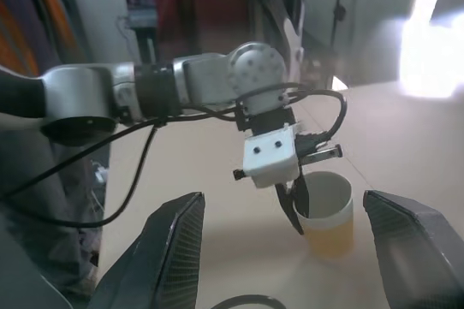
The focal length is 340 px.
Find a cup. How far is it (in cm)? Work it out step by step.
Location: (328, 226)
Opposite edges: (297, 214), (353, 214)
Size in pixels = 353 - 297 = 56 px
True size ≈ 5.9 cm
Distance = focal length · true size / size in pixels = 340 · 5.9 / 56 = 35.8 cm
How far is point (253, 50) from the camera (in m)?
0.314
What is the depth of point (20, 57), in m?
0.830
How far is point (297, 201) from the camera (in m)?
0.368
